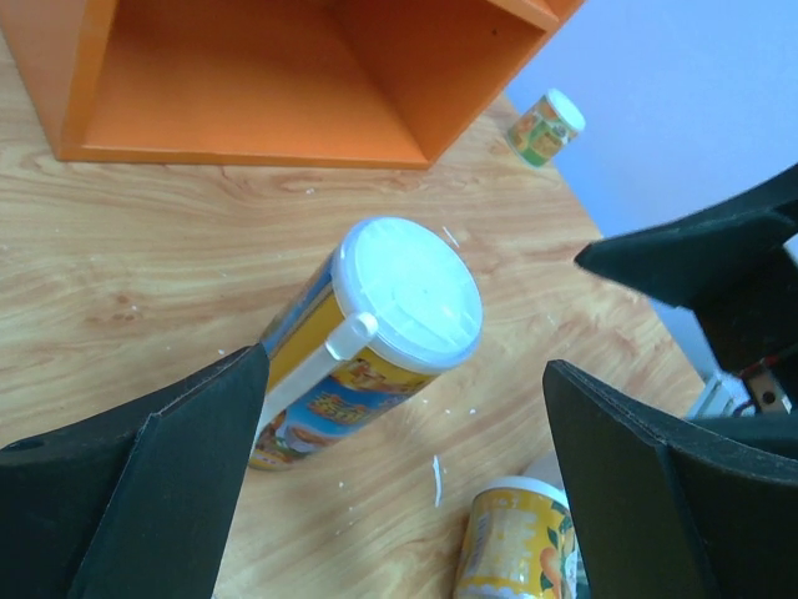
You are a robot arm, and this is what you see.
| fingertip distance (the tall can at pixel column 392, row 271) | 4.2 cm |
